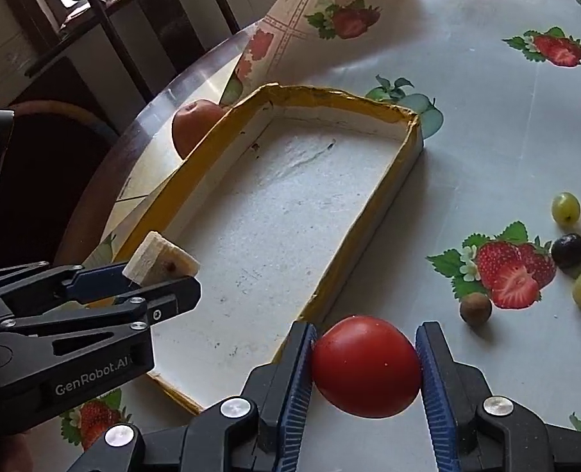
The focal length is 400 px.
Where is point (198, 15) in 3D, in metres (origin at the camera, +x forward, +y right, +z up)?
(1.164, -0.340, 0.730)

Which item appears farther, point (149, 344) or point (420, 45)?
point (420, 45)

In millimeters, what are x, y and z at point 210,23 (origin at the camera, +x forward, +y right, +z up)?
(1199, -301, 716)

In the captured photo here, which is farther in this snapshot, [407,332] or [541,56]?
[541,56]

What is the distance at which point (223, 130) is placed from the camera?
39.5 cm

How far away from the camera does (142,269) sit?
20.5 centimetres

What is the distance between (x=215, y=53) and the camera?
0.731 meters

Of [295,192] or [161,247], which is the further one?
[295,192]

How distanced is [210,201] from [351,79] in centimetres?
20.4

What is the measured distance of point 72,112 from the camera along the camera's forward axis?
1165mm

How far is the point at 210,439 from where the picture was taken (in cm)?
6.9

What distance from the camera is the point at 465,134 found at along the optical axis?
1.079 ft

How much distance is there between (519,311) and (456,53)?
0.285m

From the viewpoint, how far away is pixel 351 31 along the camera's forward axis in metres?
0.445

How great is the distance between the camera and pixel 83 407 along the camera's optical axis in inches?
12.62

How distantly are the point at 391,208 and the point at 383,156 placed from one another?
0.196ft

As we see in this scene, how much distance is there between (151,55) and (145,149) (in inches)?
30.20

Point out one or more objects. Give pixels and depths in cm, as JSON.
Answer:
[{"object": "counter", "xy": [513, 97], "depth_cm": 31.8}, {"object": "orange fruit", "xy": [196, 124], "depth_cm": 40.9}, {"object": "red tomato", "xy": [366, 365], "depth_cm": 9.9}, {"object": "yellow-rimmed tray", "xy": [353, 231], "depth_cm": 27.2}, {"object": "pale cut chunk", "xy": [158, 263], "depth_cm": 20.5}]
